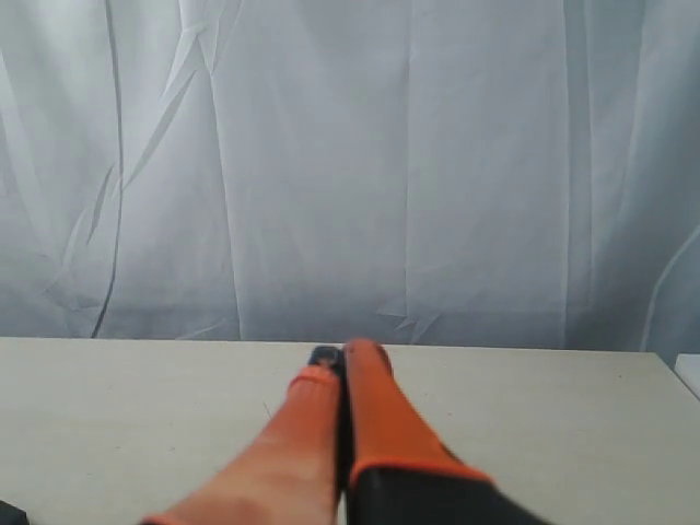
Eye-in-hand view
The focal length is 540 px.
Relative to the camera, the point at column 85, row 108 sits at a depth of 706 mm.
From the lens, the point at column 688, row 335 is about 752 mm away.
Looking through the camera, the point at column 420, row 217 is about 717 mm away.
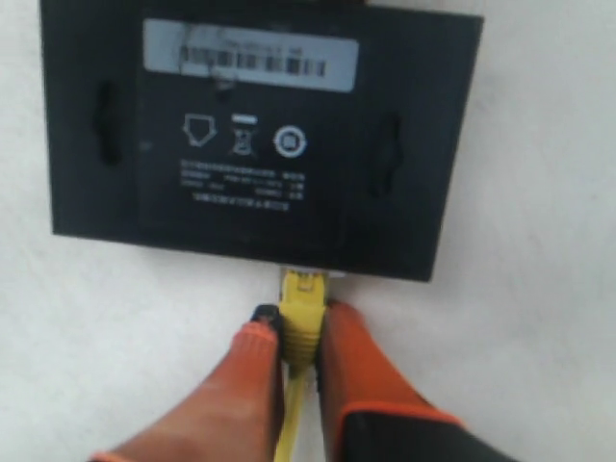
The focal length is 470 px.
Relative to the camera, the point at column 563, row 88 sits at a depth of 112 mm.
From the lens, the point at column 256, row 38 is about 89 mm away.
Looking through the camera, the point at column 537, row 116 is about 114 mm away.
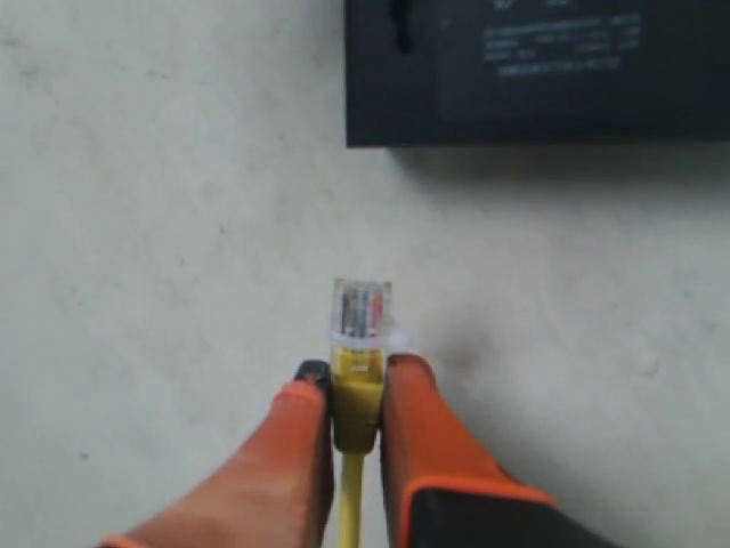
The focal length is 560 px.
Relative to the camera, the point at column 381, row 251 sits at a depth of 145 mm.
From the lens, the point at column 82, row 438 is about 207 mm away.
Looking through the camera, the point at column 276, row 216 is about 156 mm away.
